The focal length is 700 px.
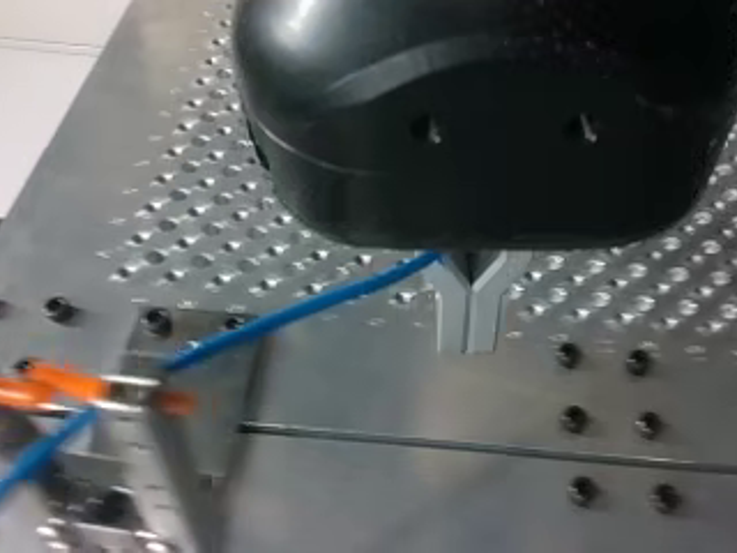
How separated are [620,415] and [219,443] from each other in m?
0.157

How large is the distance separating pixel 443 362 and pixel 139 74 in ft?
0.796

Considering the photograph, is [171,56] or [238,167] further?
[171,56]

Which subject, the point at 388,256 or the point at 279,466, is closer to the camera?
the point at 279,466

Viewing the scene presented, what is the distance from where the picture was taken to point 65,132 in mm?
367

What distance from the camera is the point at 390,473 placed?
0.257 m

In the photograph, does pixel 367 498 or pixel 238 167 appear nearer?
pixel 367 498

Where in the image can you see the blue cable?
(298, 312)

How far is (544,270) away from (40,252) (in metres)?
0.225

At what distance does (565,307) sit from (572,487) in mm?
86

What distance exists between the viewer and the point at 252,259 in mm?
318

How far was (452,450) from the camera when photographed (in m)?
0.264

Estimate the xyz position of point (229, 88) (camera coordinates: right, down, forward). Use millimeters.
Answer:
(-77, -104, 397)

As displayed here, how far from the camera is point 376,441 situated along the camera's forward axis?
10.46 inches

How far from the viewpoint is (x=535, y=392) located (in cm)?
28.2

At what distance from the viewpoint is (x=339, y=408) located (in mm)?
273

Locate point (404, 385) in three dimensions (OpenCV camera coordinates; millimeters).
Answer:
(14, 44, 281)

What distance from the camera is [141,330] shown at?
0.943 ft
